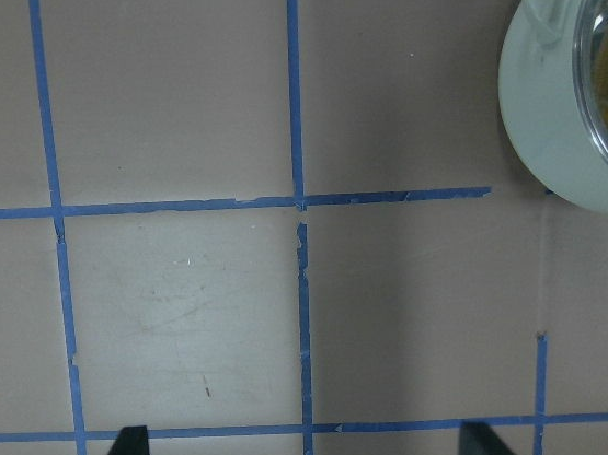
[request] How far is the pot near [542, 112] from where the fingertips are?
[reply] 358 millimeters.
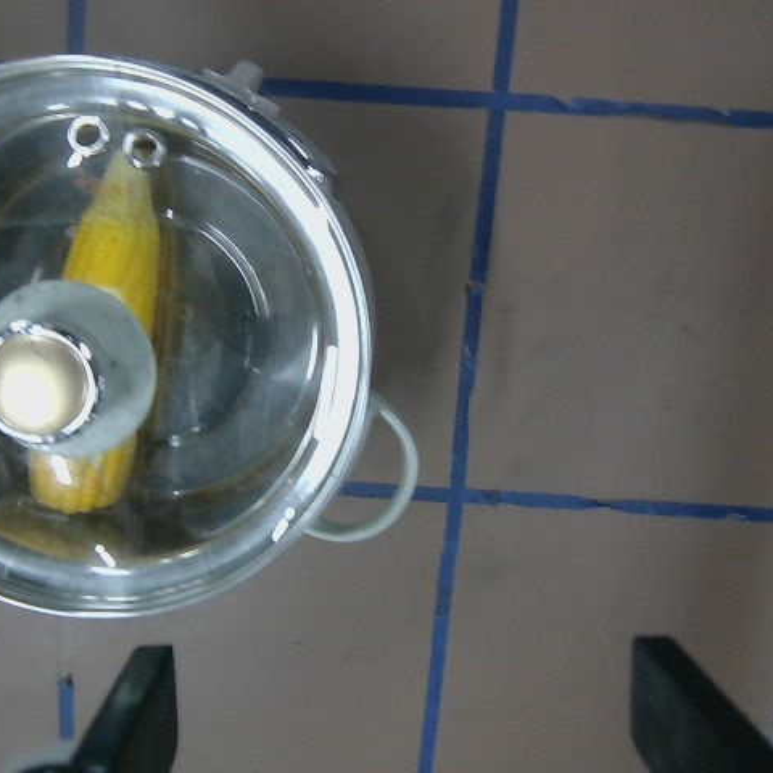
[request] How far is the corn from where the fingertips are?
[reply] 271 millimeters.
